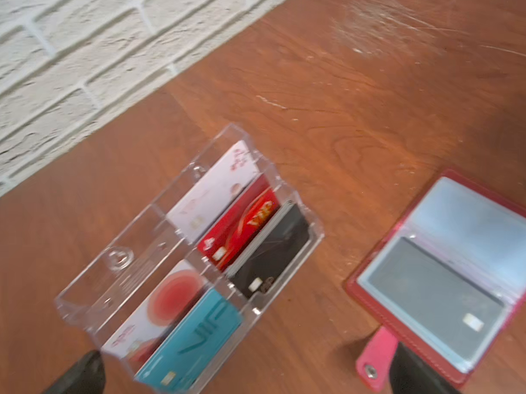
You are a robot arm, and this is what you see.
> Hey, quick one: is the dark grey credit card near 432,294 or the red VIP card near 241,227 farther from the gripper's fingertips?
the dark grey credit card
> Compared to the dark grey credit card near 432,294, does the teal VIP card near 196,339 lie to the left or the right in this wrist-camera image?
left
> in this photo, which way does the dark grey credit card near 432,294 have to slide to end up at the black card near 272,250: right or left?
left
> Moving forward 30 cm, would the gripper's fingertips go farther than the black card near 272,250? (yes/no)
yes
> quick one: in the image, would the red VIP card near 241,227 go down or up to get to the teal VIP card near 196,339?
down
